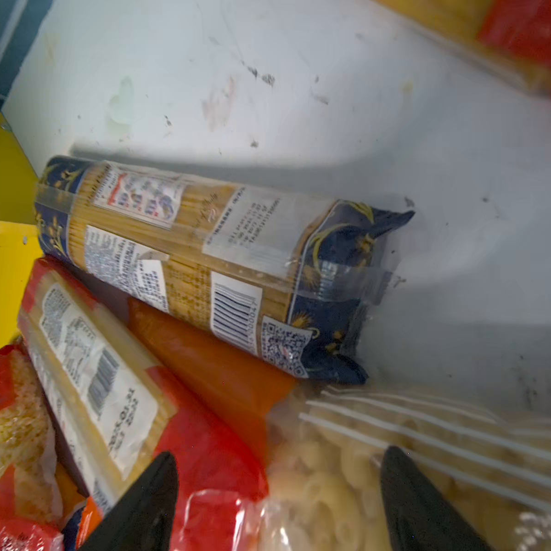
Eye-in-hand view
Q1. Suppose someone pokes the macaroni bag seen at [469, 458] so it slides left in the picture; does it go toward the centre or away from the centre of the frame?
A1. toward the centre

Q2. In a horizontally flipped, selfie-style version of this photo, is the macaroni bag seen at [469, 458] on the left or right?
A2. left

